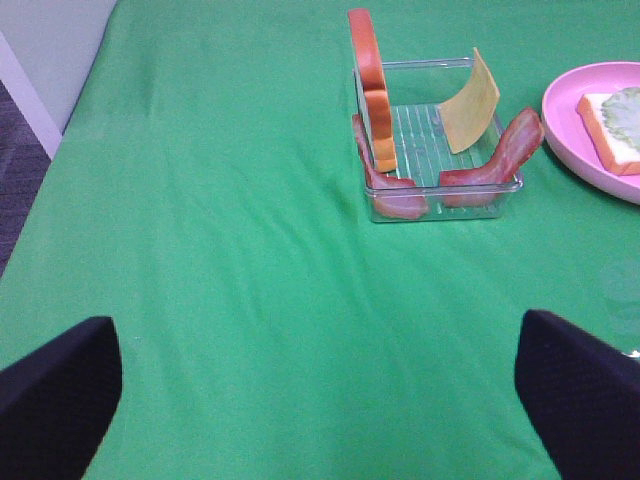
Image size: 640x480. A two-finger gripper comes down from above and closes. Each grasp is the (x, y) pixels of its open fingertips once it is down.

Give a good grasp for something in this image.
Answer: [[457, 75], [499, 125]]

